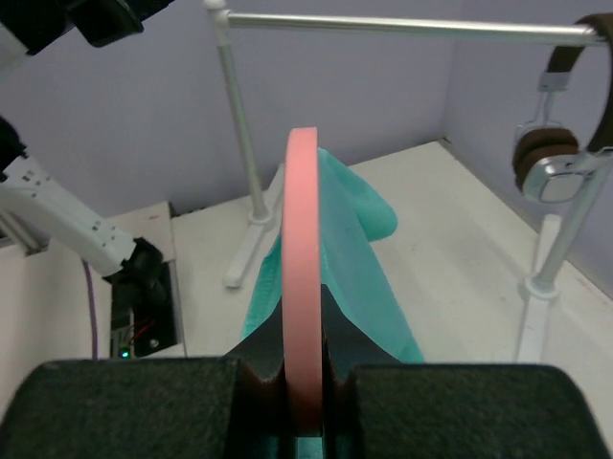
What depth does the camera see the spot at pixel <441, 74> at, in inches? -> 36.0 in
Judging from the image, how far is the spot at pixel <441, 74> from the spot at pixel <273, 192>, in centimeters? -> 50.3 cm
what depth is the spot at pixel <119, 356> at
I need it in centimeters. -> 63.0 cm
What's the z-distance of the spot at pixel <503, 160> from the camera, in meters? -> 0.834 m
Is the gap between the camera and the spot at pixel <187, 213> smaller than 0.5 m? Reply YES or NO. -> NO
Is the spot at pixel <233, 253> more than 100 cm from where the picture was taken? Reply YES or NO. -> NO
